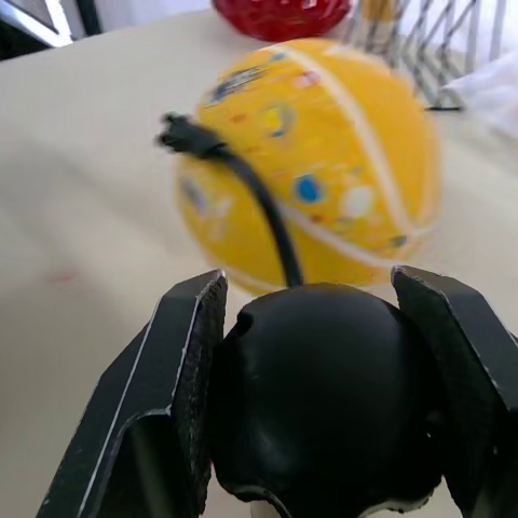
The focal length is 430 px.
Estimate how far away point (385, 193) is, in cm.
22.6
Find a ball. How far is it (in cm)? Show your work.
Position in the image: (255, 22)
Endpoints: (227, 20), (341, 20)
Span in pixels = 341 - 227 = 114 px
Actual span ≈ 19.3 cm
Distance = focal length * actual span / span in pixels = 430 * 19.3 / 114 = 72.8 cm
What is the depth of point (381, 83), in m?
0.236
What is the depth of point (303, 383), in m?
0.069
